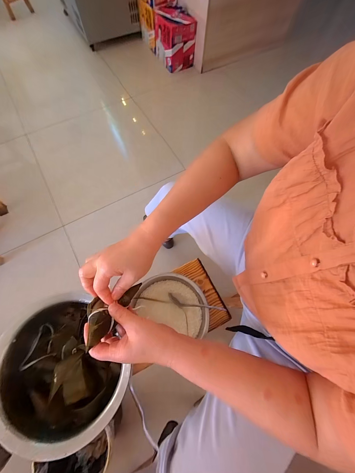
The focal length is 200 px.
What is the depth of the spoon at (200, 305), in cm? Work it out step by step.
Edge pixels: (168, 295), (226, 311)
Real span across the line of sight ≈ 14.7 cm
Span in the image = √((226 - 168)² + (311 - 295)²) = 60 px
Distance from the camera = focal length × real span / span in the image = 200 × 14.7 / 60 = 49.0 cm
